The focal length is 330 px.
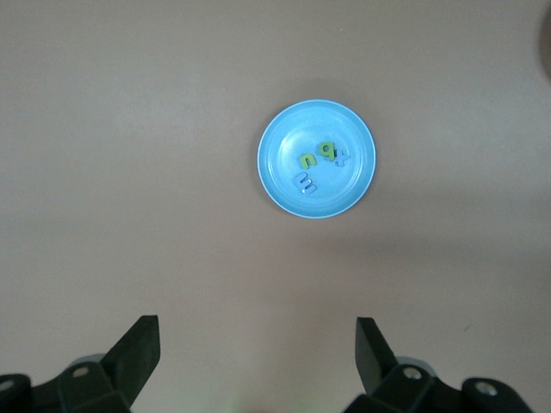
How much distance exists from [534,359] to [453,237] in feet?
0.999

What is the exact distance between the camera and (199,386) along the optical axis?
68.0cm

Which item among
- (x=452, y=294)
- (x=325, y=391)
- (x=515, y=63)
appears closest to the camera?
(x=515, y=63)

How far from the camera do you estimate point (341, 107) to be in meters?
0.550

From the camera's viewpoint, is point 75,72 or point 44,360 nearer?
point 75,72

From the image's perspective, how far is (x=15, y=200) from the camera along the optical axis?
618mm

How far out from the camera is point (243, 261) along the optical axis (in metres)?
0.628

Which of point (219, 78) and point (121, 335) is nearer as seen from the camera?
point (219, 78)

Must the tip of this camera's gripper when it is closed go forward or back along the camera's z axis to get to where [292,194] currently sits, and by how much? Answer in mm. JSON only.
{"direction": "forward", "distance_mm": 429}

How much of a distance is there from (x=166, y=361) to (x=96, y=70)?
566 mm

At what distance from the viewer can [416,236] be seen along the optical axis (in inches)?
24.02

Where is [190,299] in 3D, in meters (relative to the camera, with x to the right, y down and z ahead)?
(-0.170, 0.174, 0.645)

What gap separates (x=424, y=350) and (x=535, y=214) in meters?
0.325

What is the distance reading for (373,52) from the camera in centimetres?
55.6

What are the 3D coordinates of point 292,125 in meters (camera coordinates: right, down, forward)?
(0.024, -0.146, 0.574)

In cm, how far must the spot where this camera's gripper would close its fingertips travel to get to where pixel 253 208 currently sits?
45.1

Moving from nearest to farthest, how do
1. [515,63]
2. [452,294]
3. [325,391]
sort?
[515,63]
[452,294]
[325,391]

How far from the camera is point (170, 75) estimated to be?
1.872ft

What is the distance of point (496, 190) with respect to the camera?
0.591 metres

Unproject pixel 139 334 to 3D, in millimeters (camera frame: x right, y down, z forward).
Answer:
(-55, 49, 131)

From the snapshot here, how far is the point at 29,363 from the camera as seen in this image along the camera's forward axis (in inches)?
26.78

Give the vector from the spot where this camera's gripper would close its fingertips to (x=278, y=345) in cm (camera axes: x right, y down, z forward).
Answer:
(1.1, 20.5, 49.3)

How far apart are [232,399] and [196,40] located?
0.691 meters

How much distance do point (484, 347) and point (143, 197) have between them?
2.343ft

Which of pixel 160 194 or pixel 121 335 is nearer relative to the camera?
pixel 160 194

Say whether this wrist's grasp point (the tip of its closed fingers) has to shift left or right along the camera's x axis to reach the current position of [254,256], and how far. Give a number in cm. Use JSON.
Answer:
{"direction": "left", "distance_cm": 3.4}

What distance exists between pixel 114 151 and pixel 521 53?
717 millimetres
